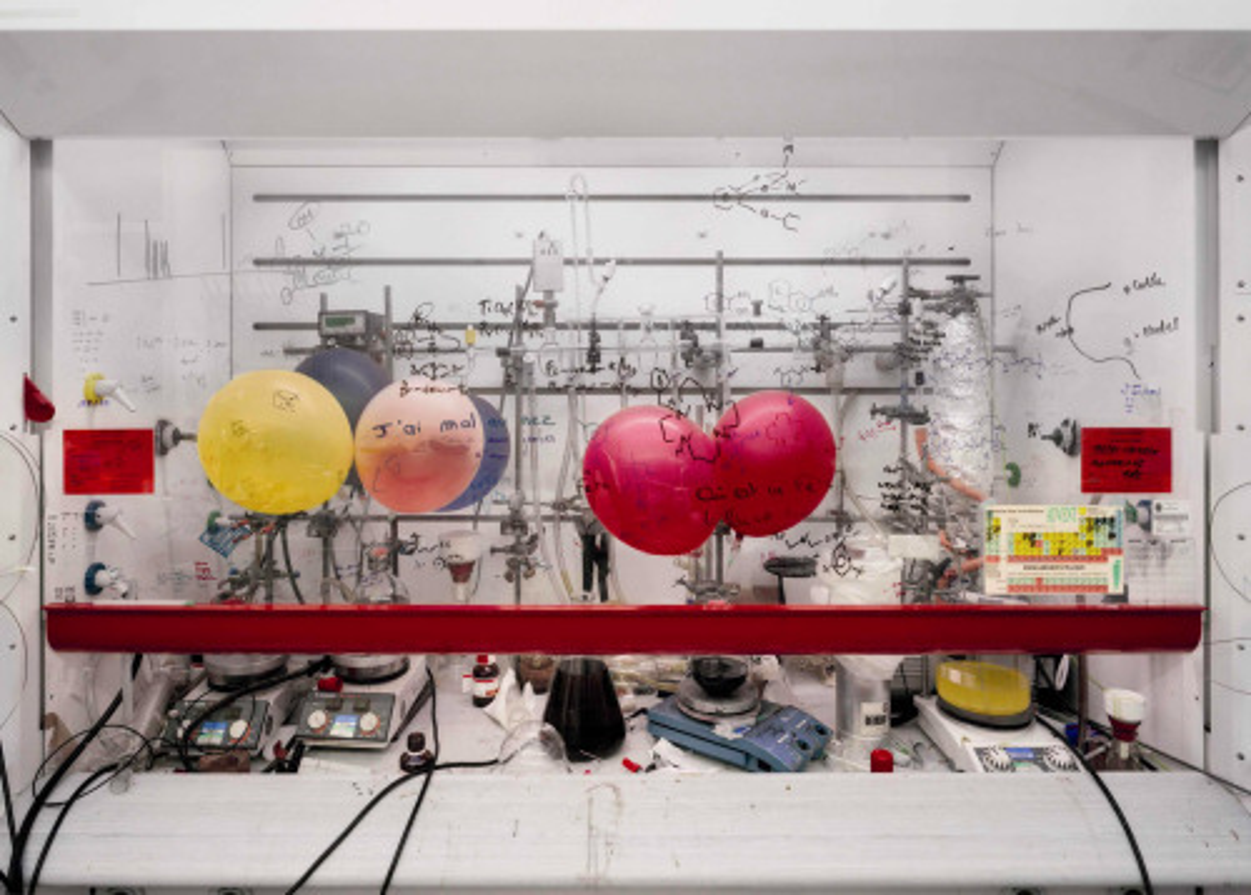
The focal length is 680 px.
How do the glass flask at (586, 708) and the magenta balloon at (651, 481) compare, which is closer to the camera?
magenta balloon
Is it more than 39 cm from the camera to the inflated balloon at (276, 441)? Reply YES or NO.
YES
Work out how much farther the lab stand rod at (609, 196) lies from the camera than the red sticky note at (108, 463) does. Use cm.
22.7
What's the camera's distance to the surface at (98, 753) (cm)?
103.6
